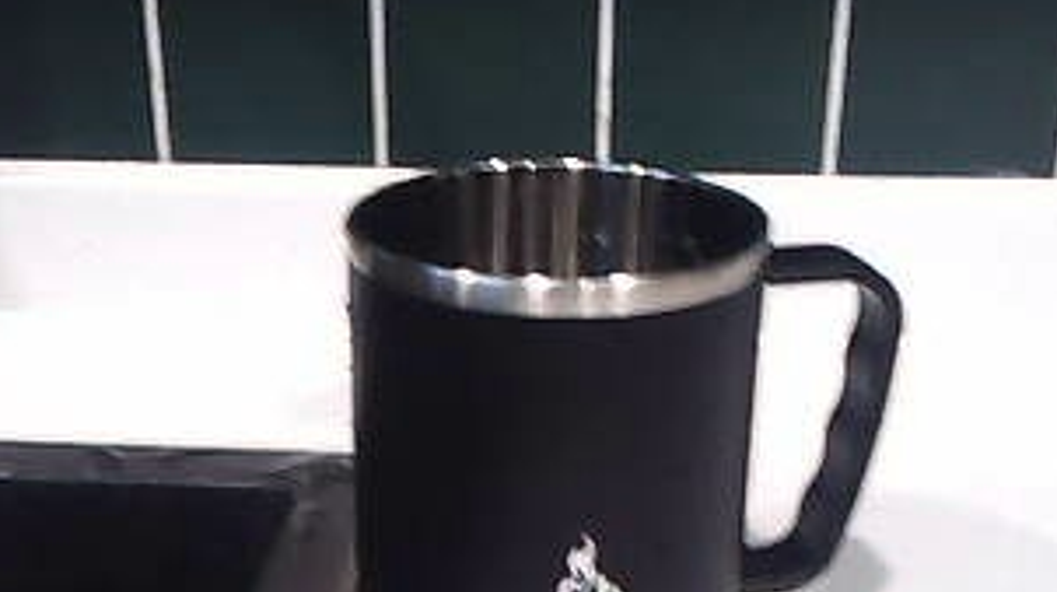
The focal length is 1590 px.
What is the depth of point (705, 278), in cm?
28.8
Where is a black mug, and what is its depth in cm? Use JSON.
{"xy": [554, 317], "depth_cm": 28.2}
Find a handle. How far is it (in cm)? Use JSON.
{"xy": [803, 551], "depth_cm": 35.3}
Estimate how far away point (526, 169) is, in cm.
35.1
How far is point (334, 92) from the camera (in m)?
0.546
